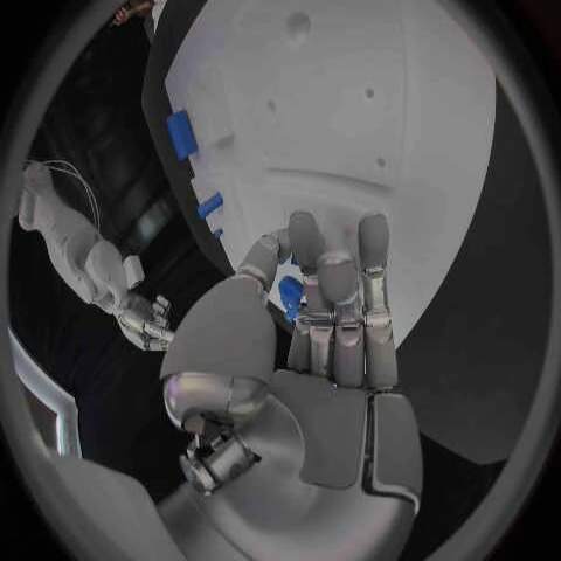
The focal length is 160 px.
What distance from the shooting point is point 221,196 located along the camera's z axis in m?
0.201

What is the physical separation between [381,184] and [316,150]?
4.6 centimetres

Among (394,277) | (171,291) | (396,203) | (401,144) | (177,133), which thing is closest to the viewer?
(401,144)

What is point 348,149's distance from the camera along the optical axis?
80 millimetres

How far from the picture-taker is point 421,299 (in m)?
0.099

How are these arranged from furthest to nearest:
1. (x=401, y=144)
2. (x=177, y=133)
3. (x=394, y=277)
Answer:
(x=177, y=133) → (x=394, y=277) → (x=401, y=144)

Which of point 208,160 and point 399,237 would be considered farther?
point 208,160

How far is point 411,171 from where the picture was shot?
0.210 feet

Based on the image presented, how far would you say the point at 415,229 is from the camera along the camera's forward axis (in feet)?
0.261

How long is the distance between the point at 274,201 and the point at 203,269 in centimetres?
115.5

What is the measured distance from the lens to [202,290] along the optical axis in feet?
3.362

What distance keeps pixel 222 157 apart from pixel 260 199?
0.225 ft

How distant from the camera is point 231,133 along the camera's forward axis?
0.131 m

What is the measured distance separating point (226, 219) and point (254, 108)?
0.154 m

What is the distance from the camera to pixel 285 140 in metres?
0.103

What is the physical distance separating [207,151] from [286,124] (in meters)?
0.145

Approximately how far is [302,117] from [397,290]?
0.412 feet

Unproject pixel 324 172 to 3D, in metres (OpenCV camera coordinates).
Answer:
(0.028, -0.060, 0.099)

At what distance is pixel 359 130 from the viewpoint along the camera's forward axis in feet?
0.226

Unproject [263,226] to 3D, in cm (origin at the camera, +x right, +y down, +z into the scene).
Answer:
(-2.4, -5.2, 18.7)

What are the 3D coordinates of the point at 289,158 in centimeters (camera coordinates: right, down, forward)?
(0.5, -7.5, 11.0)

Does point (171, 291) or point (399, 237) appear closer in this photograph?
point (399, 237)

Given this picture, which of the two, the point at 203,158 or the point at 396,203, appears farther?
the point at 203,158
